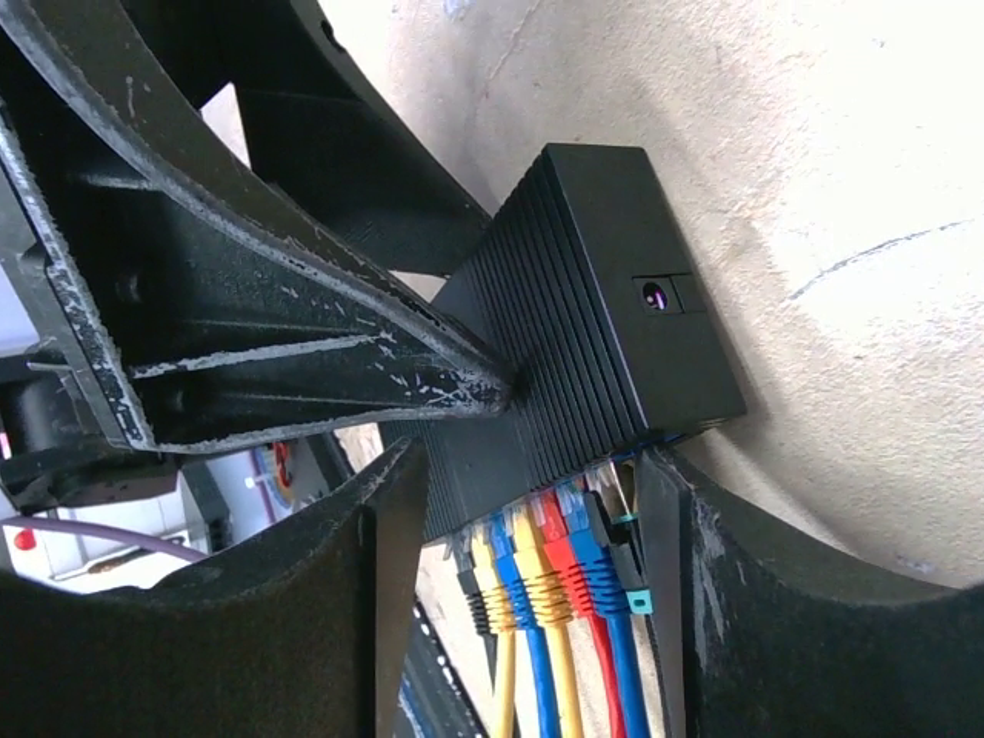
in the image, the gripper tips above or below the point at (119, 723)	Above.
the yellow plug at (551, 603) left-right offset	5 millimeters to the right.
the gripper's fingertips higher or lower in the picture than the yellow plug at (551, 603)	Higher.
